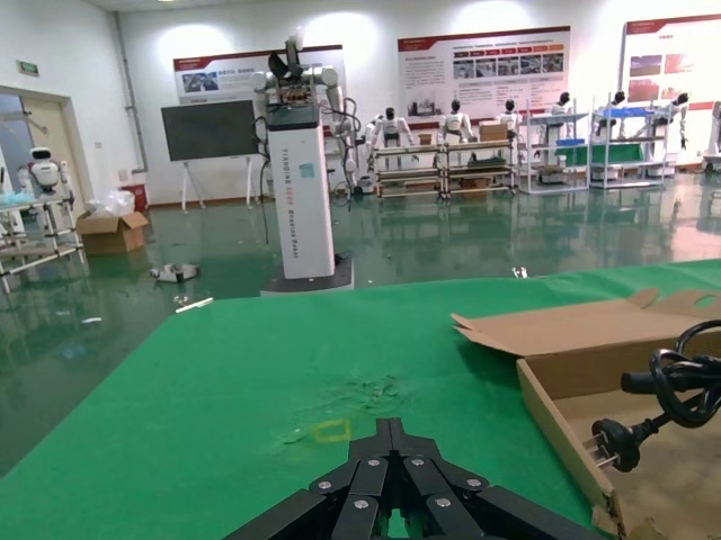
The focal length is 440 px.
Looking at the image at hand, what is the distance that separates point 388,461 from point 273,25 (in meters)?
6.880

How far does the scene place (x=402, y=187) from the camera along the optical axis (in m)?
5.979

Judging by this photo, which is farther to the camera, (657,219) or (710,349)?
(657,219)

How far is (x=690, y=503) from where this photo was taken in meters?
0.335

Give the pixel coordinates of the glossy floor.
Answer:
(170, 305)

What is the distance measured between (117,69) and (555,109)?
614.8 cm

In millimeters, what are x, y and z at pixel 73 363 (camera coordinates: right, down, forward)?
(-1599, 543, 2467)

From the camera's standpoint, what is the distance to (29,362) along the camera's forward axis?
8.275 feet

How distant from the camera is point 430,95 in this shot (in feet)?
20.322

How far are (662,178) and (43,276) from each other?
7219 mm

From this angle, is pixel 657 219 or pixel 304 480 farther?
pixel 657 219

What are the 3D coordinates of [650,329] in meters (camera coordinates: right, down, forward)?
(0.357, 0.075, 0.533)

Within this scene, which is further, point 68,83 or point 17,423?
point 68,83

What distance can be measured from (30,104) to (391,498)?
659.5 centimetres

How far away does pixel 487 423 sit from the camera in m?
0.456

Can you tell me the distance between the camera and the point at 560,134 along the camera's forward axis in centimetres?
584.6

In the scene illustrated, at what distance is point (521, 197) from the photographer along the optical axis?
17.812 feet

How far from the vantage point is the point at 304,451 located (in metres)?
0.438
